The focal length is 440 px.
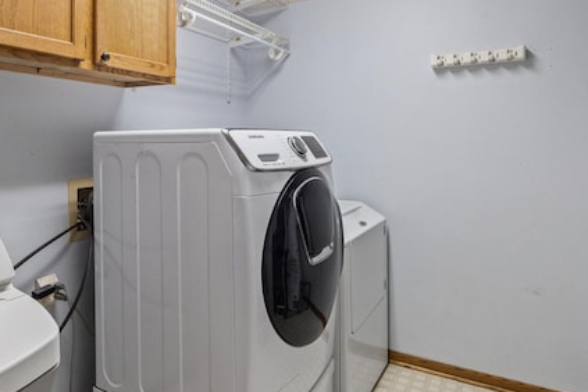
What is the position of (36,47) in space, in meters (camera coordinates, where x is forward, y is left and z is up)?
(1.20, 0.72, 0.41)

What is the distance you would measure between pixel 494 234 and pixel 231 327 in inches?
68.5

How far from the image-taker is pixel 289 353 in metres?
1.45

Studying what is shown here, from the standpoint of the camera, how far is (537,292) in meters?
2.41

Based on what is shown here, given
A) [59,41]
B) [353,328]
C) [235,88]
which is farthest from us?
[235,88]

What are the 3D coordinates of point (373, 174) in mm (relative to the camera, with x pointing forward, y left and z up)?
(2734, -466, 125)

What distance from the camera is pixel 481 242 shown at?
2.51 m

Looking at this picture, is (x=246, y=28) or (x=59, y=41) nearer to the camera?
(x=59, y=41)

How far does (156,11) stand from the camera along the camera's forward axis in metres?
1.65

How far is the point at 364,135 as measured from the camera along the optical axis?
274 centimetres

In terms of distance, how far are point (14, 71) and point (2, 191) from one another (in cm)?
43

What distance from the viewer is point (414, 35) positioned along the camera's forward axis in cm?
259

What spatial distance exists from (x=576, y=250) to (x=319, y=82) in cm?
166

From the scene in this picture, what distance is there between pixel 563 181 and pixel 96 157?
7.15ft

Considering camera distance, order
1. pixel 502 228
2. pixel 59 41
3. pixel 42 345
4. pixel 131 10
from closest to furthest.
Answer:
pixel 42 345, pixel 59 41, pixel 131 10, pixel 502 228

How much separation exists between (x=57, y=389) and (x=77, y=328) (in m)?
0.25

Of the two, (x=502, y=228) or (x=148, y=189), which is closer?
(x=148, y=189)

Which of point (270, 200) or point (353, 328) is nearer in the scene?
point (270, 200)

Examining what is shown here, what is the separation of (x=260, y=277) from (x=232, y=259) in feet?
0.32

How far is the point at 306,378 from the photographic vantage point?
5.18ft

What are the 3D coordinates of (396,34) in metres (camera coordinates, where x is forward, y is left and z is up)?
(2.63, -0.57, 0.91)

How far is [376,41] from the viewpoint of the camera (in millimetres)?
2680

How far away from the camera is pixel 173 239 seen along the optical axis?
138 cm
